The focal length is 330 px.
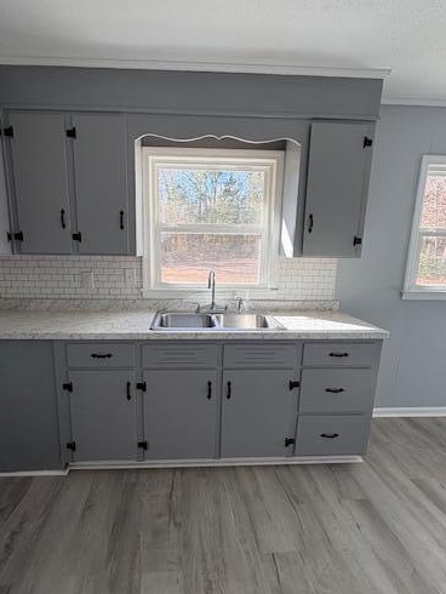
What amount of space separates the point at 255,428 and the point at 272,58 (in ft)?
7.52

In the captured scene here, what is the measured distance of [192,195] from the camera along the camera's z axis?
259cm

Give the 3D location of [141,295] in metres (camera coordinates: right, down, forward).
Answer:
(-0.65, -0.01, 2.59)

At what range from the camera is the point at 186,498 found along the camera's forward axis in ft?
6.33

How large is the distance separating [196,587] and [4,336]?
1623mm

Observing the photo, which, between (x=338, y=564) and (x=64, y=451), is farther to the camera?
(x=64, y=451)

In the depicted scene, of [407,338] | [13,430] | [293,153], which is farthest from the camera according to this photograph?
[407,338]

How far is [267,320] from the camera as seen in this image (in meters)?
2.45

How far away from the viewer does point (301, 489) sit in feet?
6.85

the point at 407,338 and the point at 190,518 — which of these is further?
the point at 407,338

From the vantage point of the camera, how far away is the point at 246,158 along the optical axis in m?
2.57

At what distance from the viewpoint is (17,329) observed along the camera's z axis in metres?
1.92

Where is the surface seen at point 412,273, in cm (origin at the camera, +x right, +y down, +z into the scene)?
(154, -19, 289)

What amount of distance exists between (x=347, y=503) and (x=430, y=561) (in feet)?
1.43

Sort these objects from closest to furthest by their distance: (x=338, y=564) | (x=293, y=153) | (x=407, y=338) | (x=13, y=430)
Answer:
(x=338, y=564)
(x=13, y=430)
(x=293, y=153)
(x=407, y=338)

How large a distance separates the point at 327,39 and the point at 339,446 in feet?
8.04

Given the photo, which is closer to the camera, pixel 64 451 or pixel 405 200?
pixel 64 451

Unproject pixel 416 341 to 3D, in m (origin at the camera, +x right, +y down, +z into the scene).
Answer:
(1.63, 0.38, 2.98)

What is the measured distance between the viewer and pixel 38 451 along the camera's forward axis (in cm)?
201

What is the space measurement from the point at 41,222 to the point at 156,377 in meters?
1.27

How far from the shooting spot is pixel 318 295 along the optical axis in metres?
2.80

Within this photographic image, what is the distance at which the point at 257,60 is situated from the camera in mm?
2089

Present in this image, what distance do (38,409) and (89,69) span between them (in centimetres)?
211
